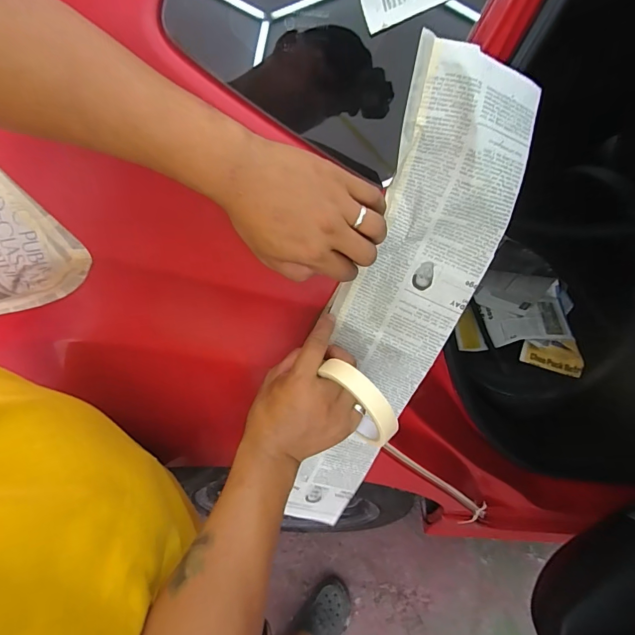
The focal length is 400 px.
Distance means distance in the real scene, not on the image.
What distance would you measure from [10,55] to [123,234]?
20.6cm

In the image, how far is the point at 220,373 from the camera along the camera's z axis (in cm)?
48.9

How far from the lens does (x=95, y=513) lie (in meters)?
0.282

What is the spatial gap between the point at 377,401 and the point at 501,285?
0.758m

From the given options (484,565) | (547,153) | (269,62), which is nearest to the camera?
(269,62)

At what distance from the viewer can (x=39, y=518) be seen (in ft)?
0.784

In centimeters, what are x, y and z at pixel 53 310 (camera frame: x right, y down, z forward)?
(-32.3, -0.8, 49.1)

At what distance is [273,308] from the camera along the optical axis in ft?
1.437

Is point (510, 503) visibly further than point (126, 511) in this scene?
Yes

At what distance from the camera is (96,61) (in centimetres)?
26.5

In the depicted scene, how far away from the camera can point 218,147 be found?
0.302 metres

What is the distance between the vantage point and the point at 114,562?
0.280 m

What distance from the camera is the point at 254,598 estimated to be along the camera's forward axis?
306 mm

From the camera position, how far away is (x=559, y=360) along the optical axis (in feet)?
2.886

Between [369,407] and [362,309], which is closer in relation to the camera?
[369,407]

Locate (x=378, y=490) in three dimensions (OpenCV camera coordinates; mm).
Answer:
(126, 357, 804)

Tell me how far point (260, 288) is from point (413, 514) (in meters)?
1.073

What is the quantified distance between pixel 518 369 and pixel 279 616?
0.910m

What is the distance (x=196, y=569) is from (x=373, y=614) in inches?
40.01

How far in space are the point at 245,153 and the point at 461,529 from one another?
1.052 meters

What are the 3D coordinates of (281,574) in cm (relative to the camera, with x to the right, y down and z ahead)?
(-10.3, 74.2, 111.4)

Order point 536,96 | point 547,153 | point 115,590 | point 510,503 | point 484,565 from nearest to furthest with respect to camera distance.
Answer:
point 115,590 → point 536,96 → point 510,503 → point 484,565 → point 547,153
